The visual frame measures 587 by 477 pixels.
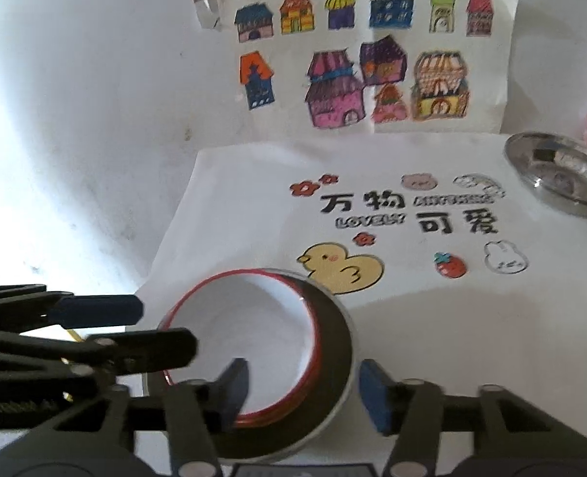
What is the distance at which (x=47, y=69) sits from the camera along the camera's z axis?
16.76 inches

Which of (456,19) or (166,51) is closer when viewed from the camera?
(456,19)

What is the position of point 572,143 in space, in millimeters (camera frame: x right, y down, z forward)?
(364, -139, 359)

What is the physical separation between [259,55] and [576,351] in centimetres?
46.7

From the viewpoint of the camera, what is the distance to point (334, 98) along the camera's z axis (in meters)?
0.462

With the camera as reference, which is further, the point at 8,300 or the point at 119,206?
the point at 119,206

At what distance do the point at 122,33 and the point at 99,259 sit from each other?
18.68 inches

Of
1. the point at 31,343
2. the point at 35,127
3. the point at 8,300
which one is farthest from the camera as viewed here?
the point at 35,127

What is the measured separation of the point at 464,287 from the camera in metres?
0.261

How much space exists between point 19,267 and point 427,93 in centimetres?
97.6

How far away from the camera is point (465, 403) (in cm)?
7.8

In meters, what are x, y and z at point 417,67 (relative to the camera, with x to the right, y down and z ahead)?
(0.160, -0.230, 0.417)

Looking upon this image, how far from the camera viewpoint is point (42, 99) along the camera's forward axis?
461 millimetres

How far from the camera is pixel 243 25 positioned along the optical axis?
1.311 ft

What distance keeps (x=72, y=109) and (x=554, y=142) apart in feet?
2.310

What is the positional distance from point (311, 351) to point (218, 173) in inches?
13.74

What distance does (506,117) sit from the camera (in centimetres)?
43.9

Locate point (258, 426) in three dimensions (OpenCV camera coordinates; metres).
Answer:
(-0.016, 0.081, 0.141)

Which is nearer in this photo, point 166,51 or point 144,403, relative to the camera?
point 144,403

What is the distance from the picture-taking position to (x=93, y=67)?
0.433 metres

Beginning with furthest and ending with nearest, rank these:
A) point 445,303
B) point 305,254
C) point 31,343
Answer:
1. point 305,254
2. point 445,303
3. point 31,343

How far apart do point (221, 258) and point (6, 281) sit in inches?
34.24

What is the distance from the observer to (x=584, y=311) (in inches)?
8.53
